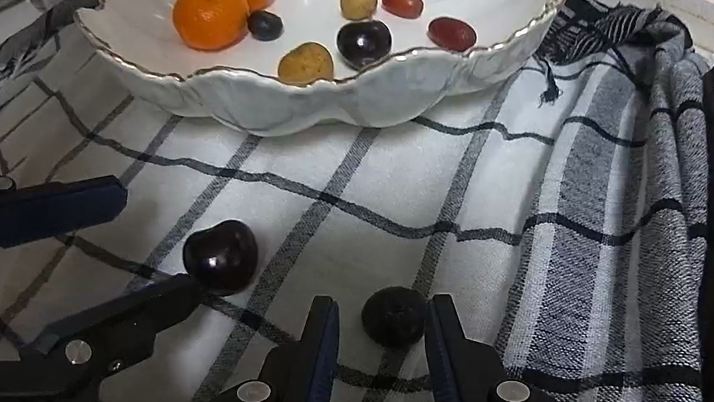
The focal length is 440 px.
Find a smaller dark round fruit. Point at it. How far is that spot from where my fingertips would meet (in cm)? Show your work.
Where the fingertips would meet: pixel (385, 310), depth: about 12.9 cm
Smaller dark round fruit: pixel (221, 257), depth: about 14.7 cm
Forward = object depth - fingertip depth = 14.7 - 12.9 = 1.8 cm
Right of the fingertips: about -5.8 cm
Down from the fingertips: about -1.2 cm
Total distance = sqrt(forward^2 + right^2 + down^2) = sqrt(1.8^2 + (-5.8)^2 + (-1.2)^2) = 6.2 cm
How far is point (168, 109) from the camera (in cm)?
18.8
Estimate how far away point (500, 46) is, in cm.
15.7
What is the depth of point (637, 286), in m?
0.131
